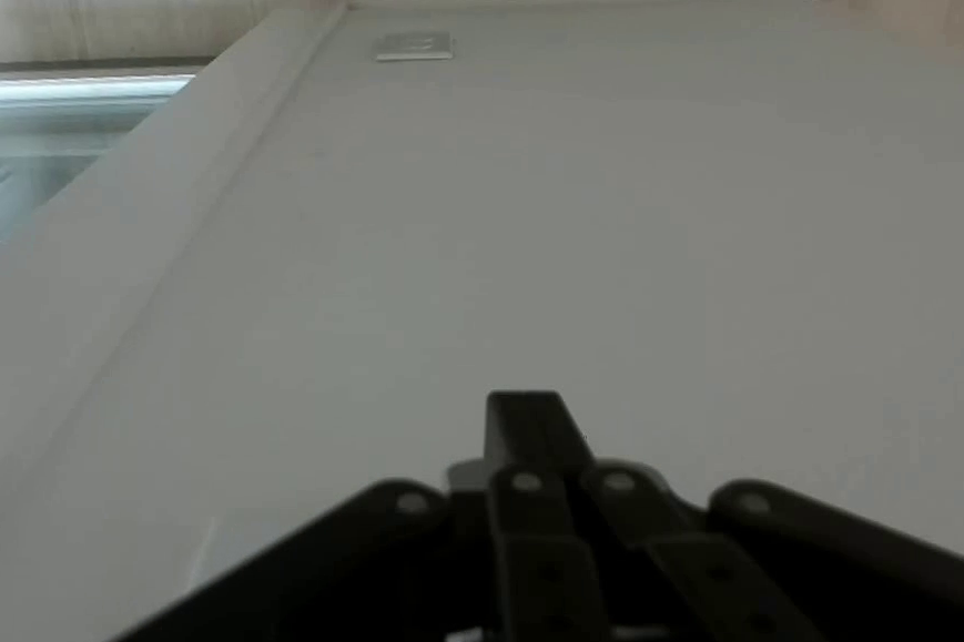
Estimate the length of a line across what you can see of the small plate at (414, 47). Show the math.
True size ≈ 7.4 cm
Opposite edges: (375, 48), (451, 45)
Size in the image = √((451 - 375)² + (48 - 45)²) = 76 px
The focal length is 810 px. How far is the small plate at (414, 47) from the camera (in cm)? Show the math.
Distance = focal length × true size / size in the image = 810 × 7.4 / 76 = 78.9 cm
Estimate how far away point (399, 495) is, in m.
0.12
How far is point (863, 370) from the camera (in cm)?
27.3
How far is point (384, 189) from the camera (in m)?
0.45
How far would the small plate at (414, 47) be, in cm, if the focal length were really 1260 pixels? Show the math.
Distance = focal length × true size / size in the image = 1260 × 7.4 / 76 = 122.7 cm
